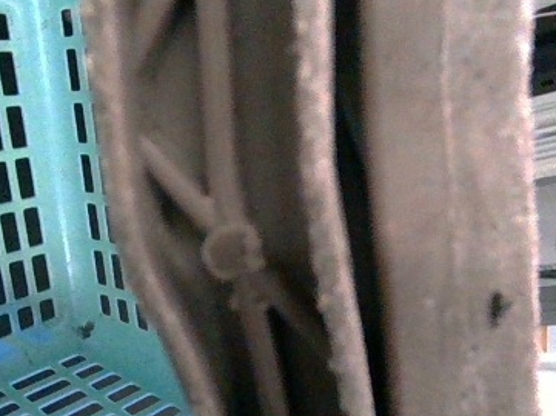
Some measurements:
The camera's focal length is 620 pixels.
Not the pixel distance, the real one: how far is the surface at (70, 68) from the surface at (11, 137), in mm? ~48 millimetres
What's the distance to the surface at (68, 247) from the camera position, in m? ~0.35 metres
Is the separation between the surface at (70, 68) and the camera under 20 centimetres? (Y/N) N
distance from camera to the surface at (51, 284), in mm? ~345 millimetres
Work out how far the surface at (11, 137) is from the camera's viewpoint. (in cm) ~32 centimetres
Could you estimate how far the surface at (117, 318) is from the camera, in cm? ~33 centimetres
